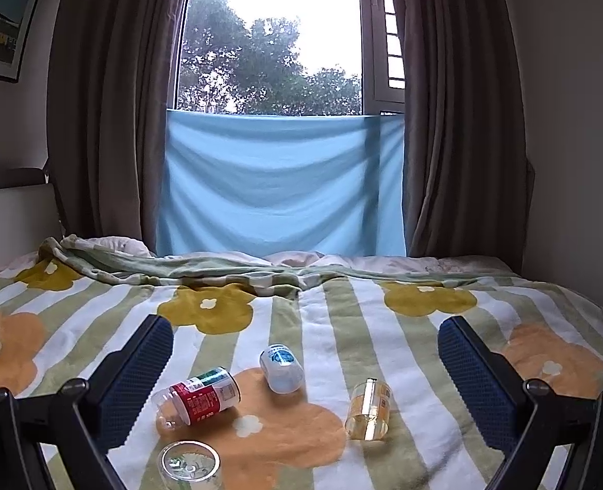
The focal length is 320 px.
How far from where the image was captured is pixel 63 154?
1.022 meters

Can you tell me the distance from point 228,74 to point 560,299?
1.465m

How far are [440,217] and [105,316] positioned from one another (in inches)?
46.22

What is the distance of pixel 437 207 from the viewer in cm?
114.9

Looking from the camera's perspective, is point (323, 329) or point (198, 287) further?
point (198, 287)

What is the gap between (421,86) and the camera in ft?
3.513

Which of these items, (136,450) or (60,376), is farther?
(60,376)

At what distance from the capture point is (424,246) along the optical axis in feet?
3.951

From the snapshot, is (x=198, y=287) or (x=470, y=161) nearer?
(x=198, y=287)

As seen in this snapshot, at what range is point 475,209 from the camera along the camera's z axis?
3.858 ft

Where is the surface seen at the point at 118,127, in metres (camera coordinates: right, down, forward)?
(-0.697, -0.437, 0.998)

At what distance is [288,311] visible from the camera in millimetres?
744

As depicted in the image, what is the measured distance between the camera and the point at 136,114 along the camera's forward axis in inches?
40.20

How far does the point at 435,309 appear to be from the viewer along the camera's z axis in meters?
0.685

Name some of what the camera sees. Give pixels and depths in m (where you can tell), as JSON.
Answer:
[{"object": "blue-label cup", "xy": [281, 366], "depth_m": 0.476}, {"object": "blue cloth", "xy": [281, 186], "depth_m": 1.305}, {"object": "red-label cup", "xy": [199, 398], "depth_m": 0.392}, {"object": "yellowish clear cup", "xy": [369, 408]}]

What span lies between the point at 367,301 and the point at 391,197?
0.722 metres

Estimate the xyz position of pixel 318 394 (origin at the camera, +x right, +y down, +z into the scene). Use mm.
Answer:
(27, 244, 476)

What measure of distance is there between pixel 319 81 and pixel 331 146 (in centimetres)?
30.5
